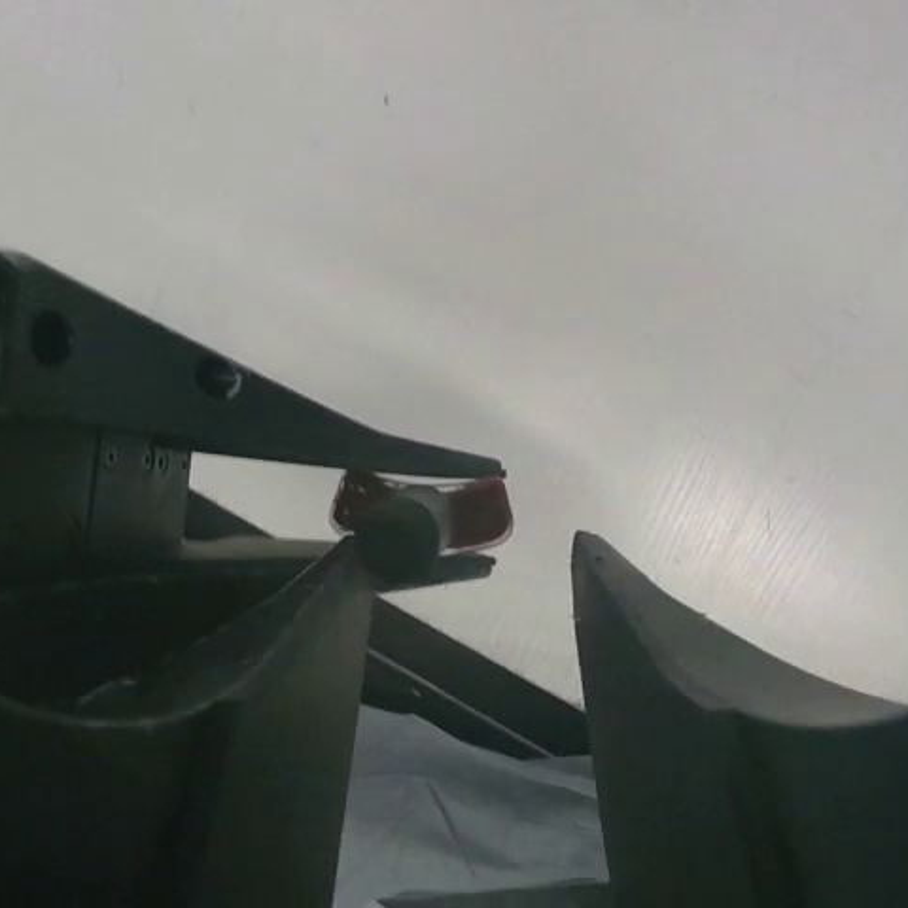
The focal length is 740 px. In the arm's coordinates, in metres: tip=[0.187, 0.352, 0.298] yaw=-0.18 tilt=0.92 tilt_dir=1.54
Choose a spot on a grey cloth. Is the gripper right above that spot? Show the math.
Grey cloth: pixel (447, 818)
Where the gripper would land: (482, 545)
Offset right in the image ≈ -0.060 m
Offset up in the image ≈ -0.162 m
Image right, in the arm's axes = (cos(yaw), sin(yaw)) = (cos(-0.18), sin(-0.18)) = (0.984, -0.179)
Image up, in the arm's axes = (-sin(yaw), cos(yaw)) = (0.179, 0.984)
Move = offset right · image right + offset up · image up = -0.060 · (0.984, -0.179) + (-0.162) · (0.179, 0.984) = (-0.088, -0.149) m
Target = tip + move = (0.187, 0.352) + (-0.088, -0.149) = (0.099, 0.203) m
Length of the move = √((-0.088)² + (-0.149)²) = 0.173 m
Lined up (within 0.02 m)? 0.173 ≥ 0.02, so no
